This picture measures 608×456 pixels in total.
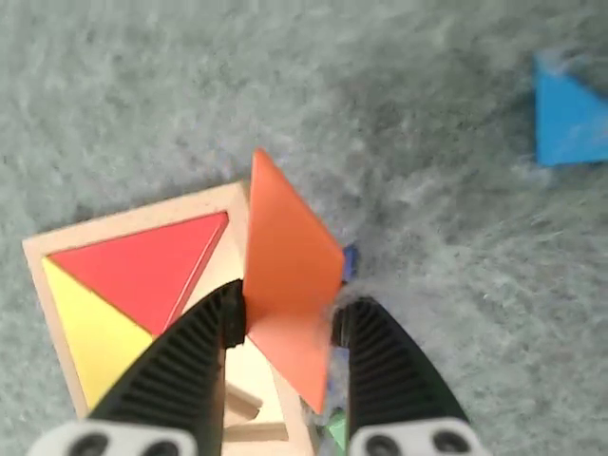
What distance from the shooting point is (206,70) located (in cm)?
18.3

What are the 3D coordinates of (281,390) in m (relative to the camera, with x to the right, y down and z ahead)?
(-0.014, 0.073, 0.193)

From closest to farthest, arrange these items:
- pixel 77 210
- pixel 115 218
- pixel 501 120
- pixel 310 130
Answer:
pixel 501 120
pixel 310 130
pixel 115 218
pixel 77 210

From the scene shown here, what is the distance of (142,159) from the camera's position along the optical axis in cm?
20.0

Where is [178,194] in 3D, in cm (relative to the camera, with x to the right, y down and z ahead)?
(-6.2, -1.6, 19.8)

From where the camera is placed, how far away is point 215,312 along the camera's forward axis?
0.113 metres

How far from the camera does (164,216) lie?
18.9 cm

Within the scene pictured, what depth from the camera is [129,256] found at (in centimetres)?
19.8

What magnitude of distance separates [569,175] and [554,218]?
0.015 m

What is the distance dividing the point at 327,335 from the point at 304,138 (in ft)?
0.281

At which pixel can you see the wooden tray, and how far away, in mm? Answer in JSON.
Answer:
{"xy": [143, 215], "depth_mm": 191}

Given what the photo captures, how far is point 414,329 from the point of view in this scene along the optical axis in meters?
0.176

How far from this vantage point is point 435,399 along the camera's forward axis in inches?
3.38

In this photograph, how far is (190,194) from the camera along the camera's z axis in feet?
0.643

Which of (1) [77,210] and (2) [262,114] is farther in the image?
(1) [77,210]

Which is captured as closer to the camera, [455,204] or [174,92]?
[455,204]

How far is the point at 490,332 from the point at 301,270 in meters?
0.091

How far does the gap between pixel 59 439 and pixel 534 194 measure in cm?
15.4
